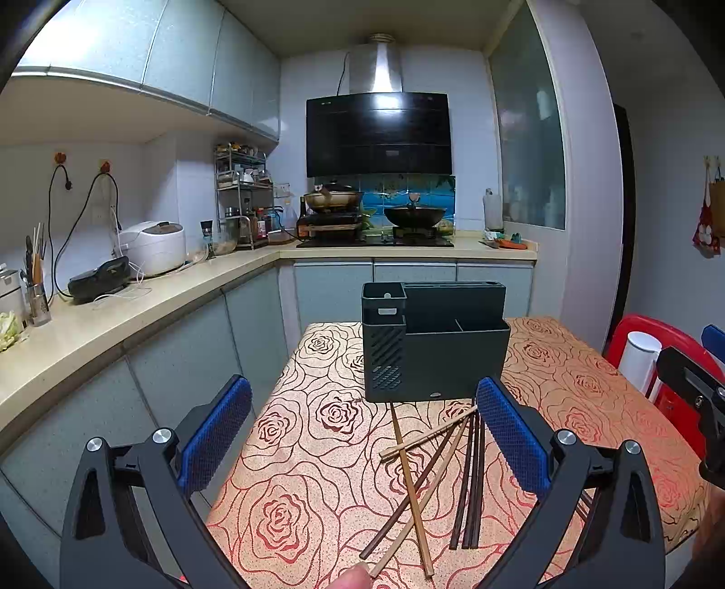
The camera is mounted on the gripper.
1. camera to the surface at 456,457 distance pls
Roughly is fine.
28 centimeters
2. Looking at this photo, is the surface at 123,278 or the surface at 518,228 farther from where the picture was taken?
the surface at 518,228
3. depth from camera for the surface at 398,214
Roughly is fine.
130 centimeters
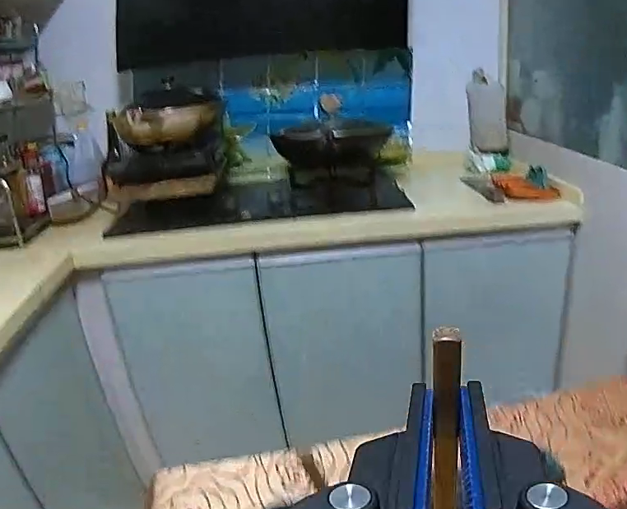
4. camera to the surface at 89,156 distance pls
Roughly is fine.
143 centimeters
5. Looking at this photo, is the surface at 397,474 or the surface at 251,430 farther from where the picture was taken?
the surface at 251,430
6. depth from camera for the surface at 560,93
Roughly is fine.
114 centimeters
